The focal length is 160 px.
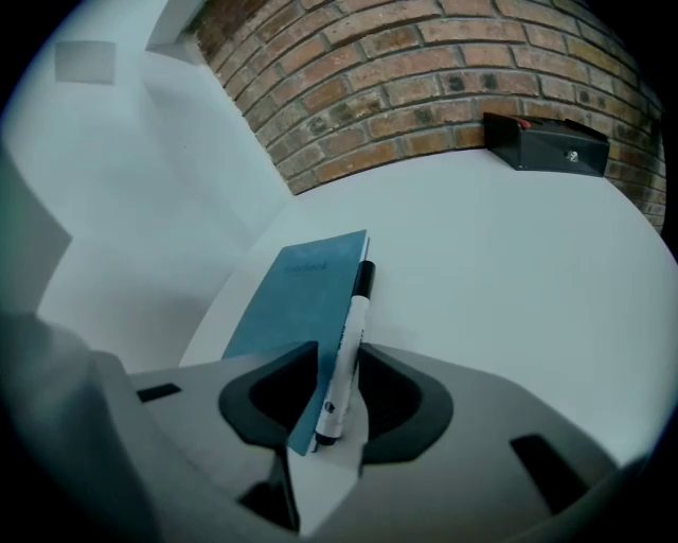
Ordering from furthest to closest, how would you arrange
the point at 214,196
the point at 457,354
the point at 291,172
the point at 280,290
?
the point at 291,172, the point at 214,196, the point at 280,290, the point at 457,354

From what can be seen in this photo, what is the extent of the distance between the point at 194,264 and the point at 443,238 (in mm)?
463

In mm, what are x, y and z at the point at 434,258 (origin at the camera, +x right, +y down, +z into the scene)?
(91, -8, 138)

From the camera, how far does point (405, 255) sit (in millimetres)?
156

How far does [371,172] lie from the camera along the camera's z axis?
0.350 m

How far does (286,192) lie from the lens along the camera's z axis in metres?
0.478

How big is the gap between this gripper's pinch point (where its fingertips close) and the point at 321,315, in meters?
0.033

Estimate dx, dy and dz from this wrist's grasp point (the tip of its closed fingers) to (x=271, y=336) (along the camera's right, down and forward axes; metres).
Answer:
(-0.059, 0.017, 0.039)

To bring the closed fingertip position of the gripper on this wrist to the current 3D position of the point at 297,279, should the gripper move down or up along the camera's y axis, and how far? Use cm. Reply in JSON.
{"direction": "up", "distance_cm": 3.8}

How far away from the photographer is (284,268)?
0.702ft

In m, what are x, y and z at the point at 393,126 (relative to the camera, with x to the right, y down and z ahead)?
(0.122, -0.310, 0.278)

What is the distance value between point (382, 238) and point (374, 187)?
159 millimetres

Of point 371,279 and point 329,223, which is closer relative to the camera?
point 371,279

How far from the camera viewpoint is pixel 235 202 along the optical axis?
34.8 centimetres

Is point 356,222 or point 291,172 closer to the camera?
point 356,222

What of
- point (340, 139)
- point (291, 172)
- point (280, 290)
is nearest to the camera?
point (280, 290)

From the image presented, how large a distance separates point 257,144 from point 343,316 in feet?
1.725

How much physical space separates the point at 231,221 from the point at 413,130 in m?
0.474

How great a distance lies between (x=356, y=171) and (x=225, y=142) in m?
0.357

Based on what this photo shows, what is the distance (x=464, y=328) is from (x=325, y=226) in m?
0.233

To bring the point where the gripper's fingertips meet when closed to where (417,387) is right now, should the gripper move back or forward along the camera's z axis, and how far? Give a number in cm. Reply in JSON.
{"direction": "back", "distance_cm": 5.3}

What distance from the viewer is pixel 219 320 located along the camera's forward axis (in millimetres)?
230

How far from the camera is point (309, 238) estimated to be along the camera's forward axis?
0.262 metres

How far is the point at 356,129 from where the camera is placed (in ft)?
1.001

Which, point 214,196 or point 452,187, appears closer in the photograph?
point 452,187

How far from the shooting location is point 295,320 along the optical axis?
0.146 m

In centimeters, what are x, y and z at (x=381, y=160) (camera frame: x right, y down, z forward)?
(10.7, -26.2, 34.7)
